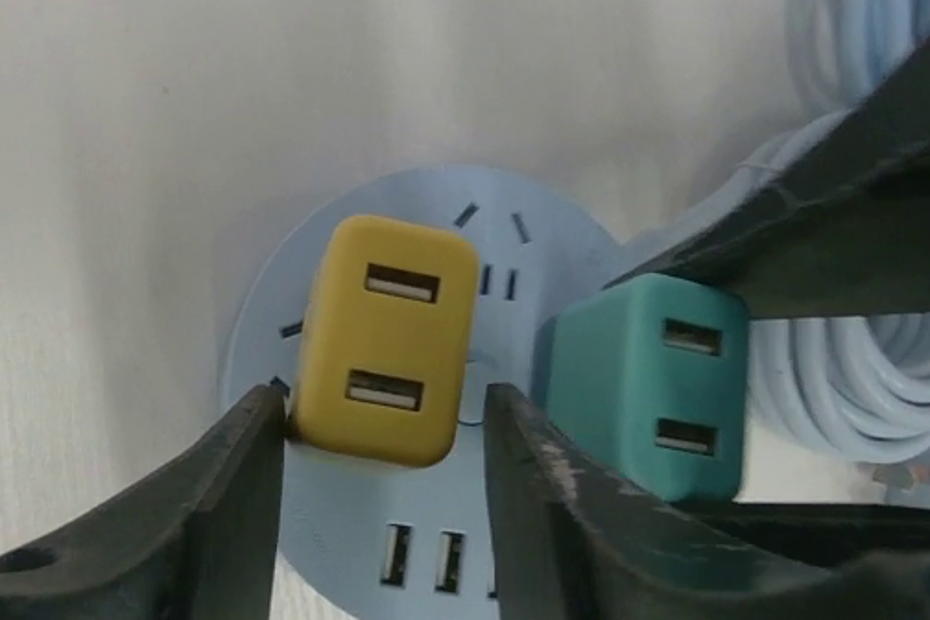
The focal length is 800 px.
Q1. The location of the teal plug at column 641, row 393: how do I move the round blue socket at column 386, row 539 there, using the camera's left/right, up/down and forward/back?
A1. 44 mm right, then 34 mm up, then 30 mm back

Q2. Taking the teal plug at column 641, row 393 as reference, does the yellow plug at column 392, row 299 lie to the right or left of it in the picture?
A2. Left

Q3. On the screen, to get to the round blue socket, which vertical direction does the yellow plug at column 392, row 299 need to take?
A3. Down

